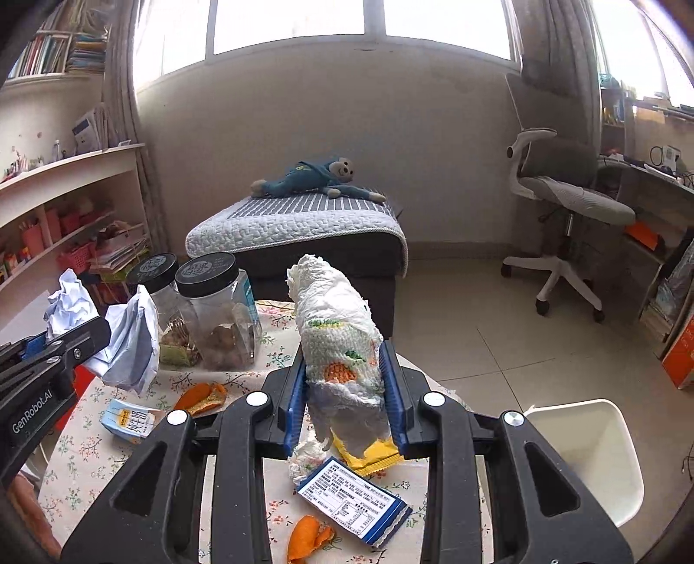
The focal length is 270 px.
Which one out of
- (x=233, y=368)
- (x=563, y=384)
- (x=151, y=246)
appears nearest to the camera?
(x=233, y=368)

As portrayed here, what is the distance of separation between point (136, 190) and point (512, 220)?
6.299 ft

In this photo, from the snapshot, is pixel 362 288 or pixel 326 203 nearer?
pixel 362 288

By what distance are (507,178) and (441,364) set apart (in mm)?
996

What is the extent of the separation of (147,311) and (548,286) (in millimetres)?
1179

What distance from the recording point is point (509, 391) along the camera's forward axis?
0.578m

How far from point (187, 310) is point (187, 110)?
1.166 metres

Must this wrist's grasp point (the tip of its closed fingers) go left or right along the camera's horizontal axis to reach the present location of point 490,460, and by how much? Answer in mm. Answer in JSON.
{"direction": "right", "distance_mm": 41}

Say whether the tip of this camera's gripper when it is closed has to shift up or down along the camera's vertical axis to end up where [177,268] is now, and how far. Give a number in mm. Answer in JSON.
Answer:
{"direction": "up", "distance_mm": 59}

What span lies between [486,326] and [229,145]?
128.2 centimetres

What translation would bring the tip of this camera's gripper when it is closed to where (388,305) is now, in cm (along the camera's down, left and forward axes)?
(1.8, -10.5, 55.2)

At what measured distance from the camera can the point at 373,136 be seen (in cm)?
102.1

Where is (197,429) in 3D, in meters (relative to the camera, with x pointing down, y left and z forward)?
(0.044, 0.046, 0.063)

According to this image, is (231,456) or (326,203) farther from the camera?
(326,203)

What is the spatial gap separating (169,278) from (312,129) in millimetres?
950

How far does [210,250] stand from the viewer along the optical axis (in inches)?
23.60

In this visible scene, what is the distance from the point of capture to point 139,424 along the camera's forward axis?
0.225 meters

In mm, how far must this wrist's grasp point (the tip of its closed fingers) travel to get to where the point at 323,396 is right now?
40

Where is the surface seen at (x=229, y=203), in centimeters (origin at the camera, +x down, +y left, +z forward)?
(-38.1, 55.9, 114.2)

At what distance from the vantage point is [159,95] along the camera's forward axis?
32.52 inches

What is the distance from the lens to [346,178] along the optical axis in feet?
2.837

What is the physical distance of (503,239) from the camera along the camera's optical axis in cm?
124.9

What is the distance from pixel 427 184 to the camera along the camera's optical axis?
1.125 meters

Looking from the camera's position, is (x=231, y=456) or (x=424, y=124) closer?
(x=231, y=456)

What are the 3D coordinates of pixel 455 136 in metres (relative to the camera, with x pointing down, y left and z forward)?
(-0.666, -0.485, 1.006)

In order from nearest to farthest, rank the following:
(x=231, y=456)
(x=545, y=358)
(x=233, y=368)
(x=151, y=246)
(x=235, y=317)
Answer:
(x=231, y=456) → (x=235, y=317) → (x=233, y=368) → (x=545, y=358) → (x=151, y=246)

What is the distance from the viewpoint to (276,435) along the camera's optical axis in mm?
64
